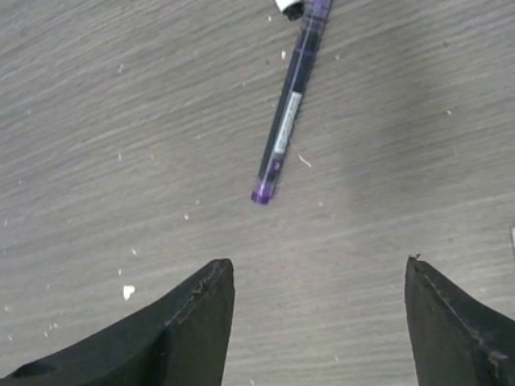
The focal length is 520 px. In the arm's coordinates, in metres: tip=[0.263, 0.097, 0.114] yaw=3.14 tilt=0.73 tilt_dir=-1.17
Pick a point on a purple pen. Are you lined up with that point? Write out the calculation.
Purple pen: at (319, 5)
Spot straight below the gripper: (390, 201)
Gap right in the picture ≈ -0.030 m
Gap up in the picture ≈ 0.087 m
Picture right, in the arm's axes = (cos(yaw), sin(yaw)) = (cos(3.14), sin(3.14)) = (-1.000, 0.002)
Picture up, in the arm's axes = (-sin(yaw), cos(yaw)) = (-0.002, -1.000)
Move = gap right × picture right + gap up × picture up = -0.030 × (-1.000, 0.002) + 0.087 × (-0.002, -1.000) = (0.030, -0.087) m
Goal = tip + move = (0.263, 0.097) + (0.030, -0.087) = (0.293, 0.010) m
Length of the move = √(0.030² + (-0.087)²) = 0.092 m
Lined up (within 0.02 m)? 0.092 ≥ 0.02, so no
